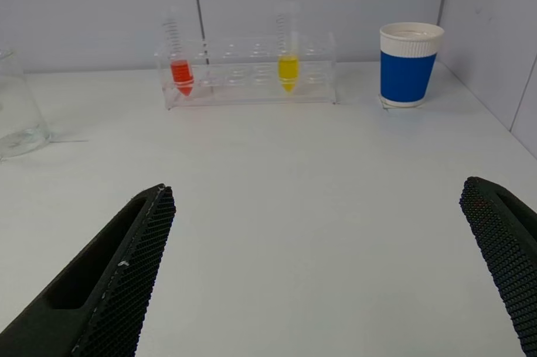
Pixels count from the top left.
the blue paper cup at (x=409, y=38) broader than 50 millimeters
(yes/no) yes
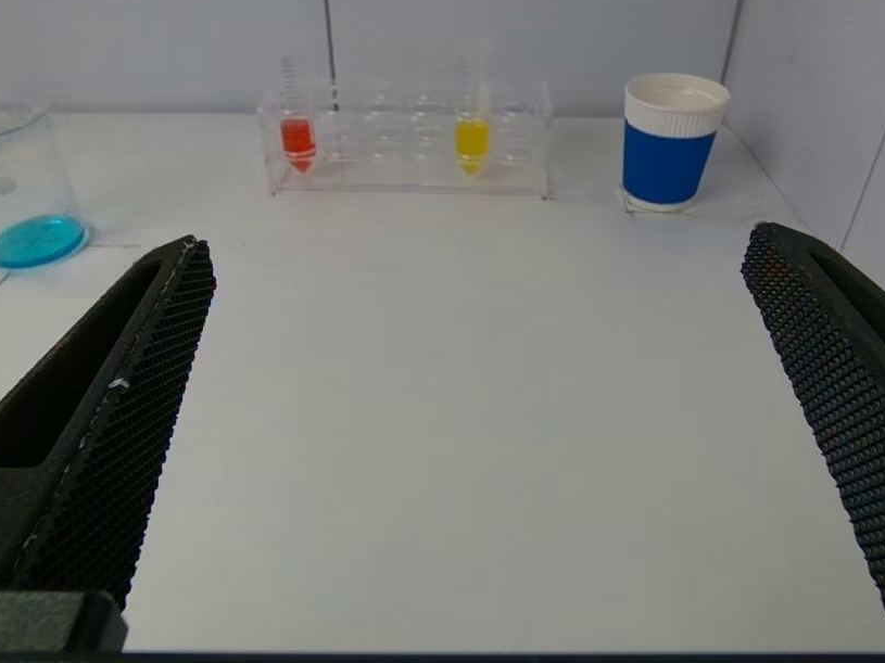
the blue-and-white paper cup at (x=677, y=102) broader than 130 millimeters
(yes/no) no
